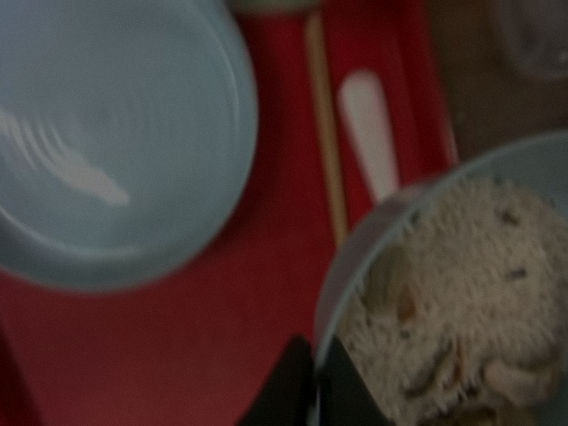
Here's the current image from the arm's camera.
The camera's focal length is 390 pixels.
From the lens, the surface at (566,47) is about 206 mm away.
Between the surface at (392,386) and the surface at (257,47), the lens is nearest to the surface at (392,386).
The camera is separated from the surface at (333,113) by 219 mm.
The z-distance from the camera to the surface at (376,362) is 111 mm.
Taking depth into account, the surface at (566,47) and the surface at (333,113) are 139 mm apart.
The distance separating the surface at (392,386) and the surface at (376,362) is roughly 9 mm.
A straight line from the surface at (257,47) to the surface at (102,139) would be 105 mm long.
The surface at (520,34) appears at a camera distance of 207 mm.
